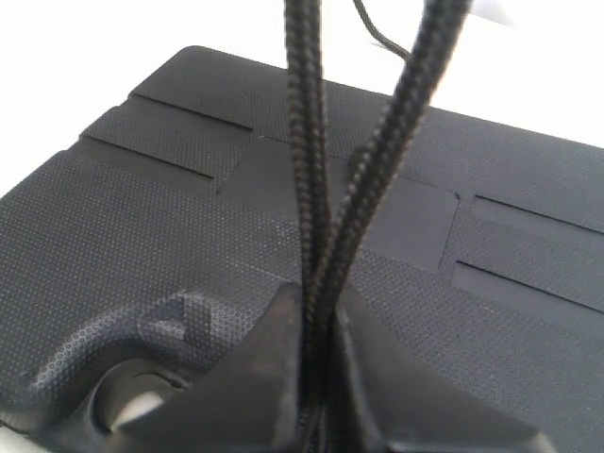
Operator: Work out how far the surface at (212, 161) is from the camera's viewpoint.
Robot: Measured from the camera, the surface at (212, 161) is 8.2 inches away.
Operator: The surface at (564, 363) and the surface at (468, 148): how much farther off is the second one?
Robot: The extra depth of the surface at (468, 148) over the surface at (564, 363) is 2.6 inches.
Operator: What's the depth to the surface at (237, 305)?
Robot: The range from the camera to the surface at (237, 305) is 6.4 inches.
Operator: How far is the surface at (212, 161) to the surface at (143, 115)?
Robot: Going straight from the surface at (212, 161) to the surface at (143, 115) covers 1.9 inches.
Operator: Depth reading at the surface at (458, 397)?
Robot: Measured from the camera, the surface at (458, 397) is 2.6 inches away.
